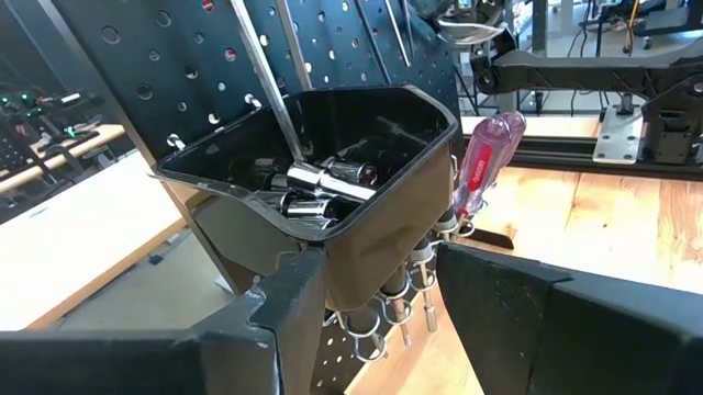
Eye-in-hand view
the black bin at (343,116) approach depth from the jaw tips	11.4cm
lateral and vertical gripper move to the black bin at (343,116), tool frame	1.7cm to the left, then 3.1cm up
